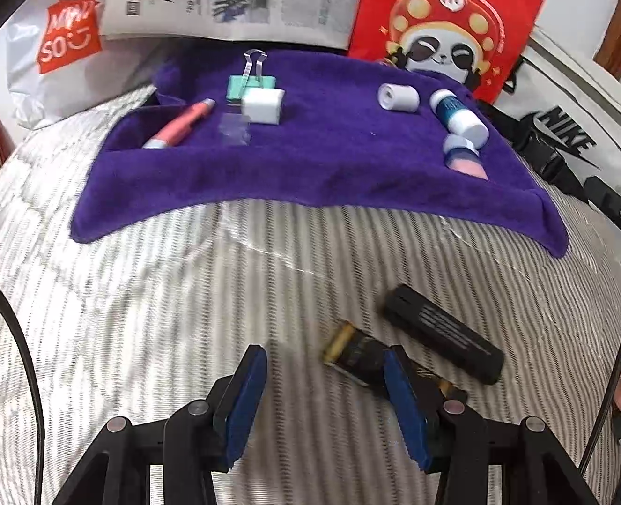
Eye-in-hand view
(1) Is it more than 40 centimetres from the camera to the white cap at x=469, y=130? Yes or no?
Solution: no
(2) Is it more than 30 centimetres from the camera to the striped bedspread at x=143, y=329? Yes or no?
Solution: no
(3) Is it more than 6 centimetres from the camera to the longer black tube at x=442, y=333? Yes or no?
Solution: yes
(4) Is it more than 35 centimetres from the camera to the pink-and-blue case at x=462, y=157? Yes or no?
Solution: no
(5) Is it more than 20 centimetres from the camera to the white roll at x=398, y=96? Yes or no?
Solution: yes
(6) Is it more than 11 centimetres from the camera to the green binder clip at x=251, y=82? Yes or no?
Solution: yes
